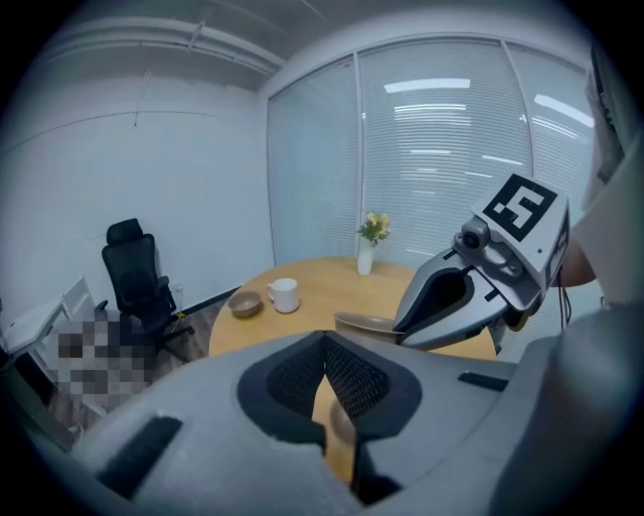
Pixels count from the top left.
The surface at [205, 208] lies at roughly 1.278m from the camera.
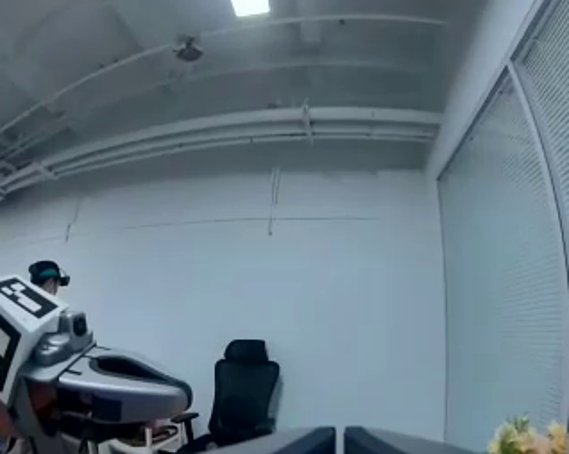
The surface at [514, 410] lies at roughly 0.652m from the camera.
